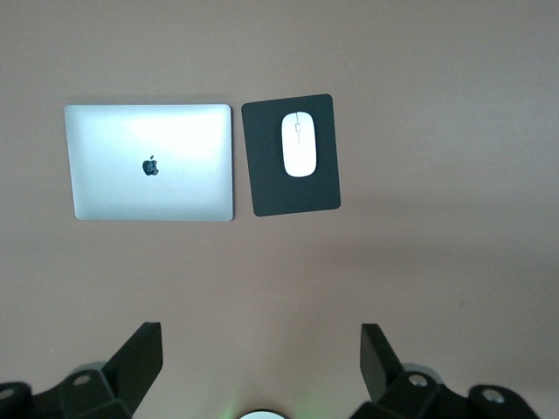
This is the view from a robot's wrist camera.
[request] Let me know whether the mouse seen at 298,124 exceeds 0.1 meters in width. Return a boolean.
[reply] False
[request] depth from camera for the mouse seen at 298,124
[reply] Approximately 59.6 centimeters
